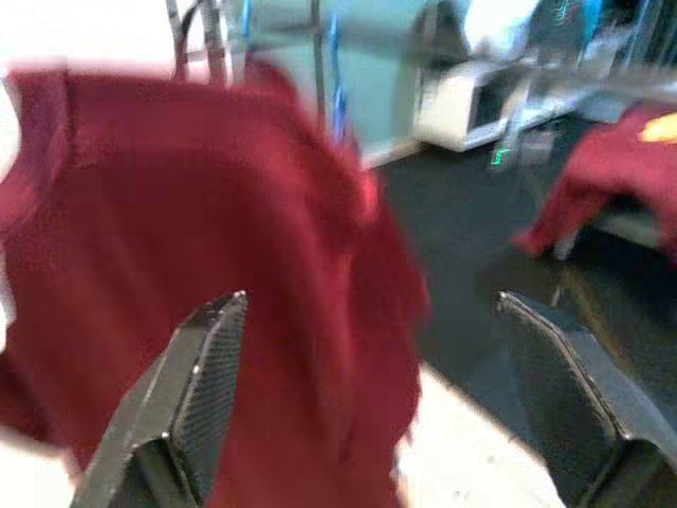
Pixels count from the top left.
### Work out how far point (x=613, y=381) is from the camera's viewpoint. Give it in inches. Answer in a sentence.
The z-distance from the camera to point (x=613, y=381) is 3 inches.

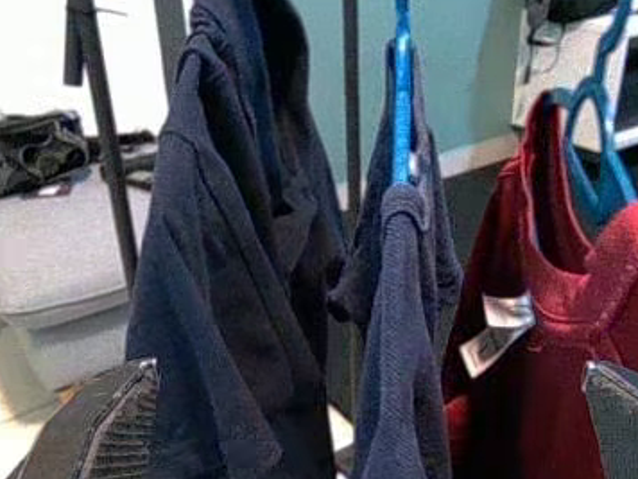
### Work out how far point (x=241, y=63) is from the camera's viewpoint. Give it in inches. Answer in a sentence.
The z-distance from the camera to point (x=241, y=63) is 18 inches.

